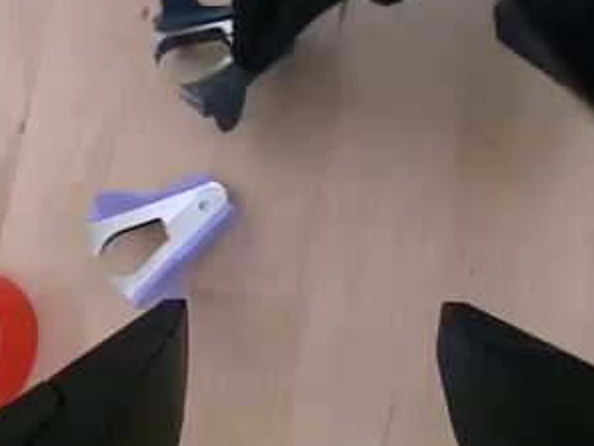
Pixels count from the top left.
<question>Estimate the camera's range to pixel (157, 97). Give it in cm. A rough figure will do. Leave out the unit.</question>
<answer>27</answer>
<question>is pixel (157, 55) behind pixel (535, 275) depth-wise
Write 1 for yes and 0 for no.</question>
<answer>1</answer>
<question>Tell me how far into the scene pixel (223, 175) sits, measured from the camera. Give it in cm. A rough figure will do. Leave out the unit.</question>
<answer>26</answer>
<question>Which one's further back, pixel (441, 191) or pixel (39, 435)?</question>
<answer>pixel (441, 191)</answer>
<question>Depth of pixel (181, 213) from the viewer in cm? A rough figure will do. Leave out the unit.</question>
<answer>25</answer>
